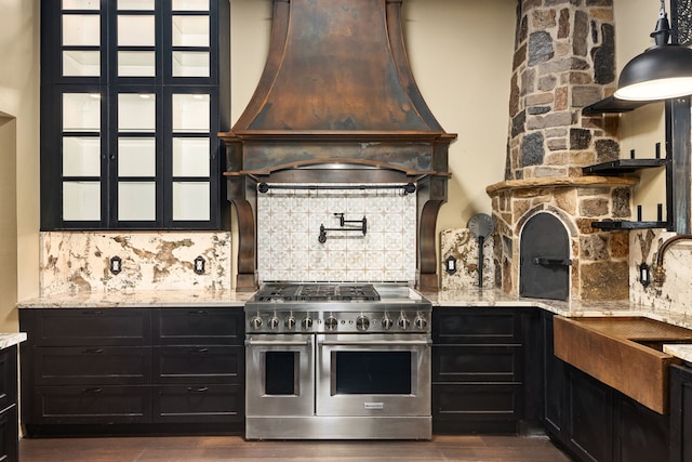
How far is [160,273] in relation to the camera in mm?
3850

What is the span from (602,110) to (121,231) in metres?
3.63

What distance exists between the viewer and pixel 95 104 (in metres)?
3.68

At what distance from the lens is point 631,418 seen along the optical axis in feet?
7.64

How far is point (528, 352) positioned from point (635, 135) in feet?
5.42

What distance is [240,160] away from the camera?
363cm

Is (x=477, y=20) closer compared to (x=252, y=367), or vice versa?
(x=252, y=367)

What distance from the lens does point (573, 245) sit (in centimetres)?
335

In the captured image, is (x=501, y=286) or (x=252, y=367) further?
(x=501, y=286)

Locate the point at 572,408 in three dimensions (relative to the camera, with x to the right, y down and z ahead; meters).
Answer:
(1.38, 1.08, 2.90)

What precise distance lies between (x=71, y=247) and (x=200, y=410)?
1.68 metres

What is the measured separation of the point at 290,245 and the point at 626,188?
8.28 ft

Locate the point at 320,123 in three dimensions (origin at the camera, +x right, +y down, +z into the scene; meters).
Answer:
(-0.19, -0.79, 3.53)

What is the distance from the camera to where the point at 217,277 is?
154 inches

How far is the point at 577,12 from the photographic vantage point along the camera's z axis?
345cm

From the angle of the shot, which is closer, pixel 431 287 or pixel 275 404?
pixel 275 404

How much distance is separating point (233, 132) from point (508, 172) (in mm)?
2260

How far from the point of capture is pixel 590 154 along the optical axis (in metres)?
3.40

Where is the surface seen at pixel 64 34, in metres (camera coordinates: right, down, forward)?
(-2.14, -1.50, 3.63)

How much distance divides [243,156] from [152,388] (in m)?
1.75

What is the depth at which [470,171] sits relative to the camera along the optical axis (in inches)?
161
